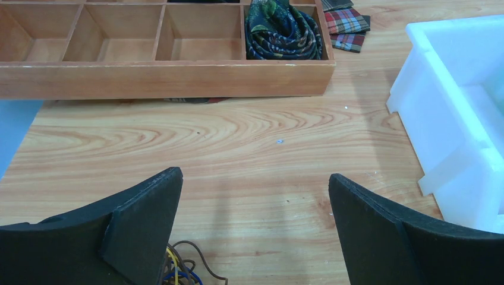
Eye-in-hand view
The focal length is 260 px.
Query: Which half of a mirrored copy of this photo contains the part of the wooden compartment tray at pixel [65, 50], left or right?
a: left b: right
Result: b: right
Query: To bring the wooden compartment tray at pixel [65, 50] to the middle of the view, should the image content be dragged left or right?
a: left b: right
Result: b: right
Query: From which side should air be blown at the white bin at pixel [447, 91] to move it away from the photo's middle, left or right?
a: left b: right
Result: a: left
